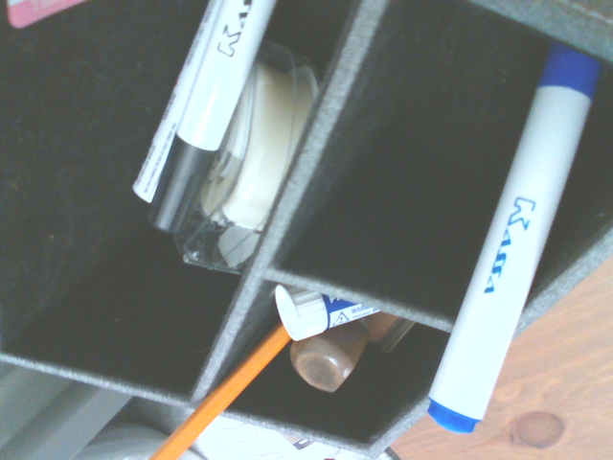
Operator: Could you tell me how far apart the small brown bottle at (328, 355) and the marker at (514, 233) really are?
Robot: 3.5 inches.
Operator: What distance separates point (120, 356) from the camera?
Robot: 8.9 inches.
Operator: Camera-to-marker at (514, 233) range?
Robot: 5.4 inches.
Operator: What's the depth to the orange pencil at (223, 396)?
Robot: 8.4 inches.
